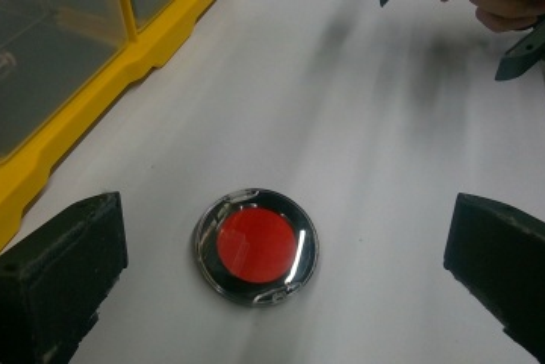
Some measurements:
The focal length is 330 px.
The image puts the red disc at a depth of 7in.
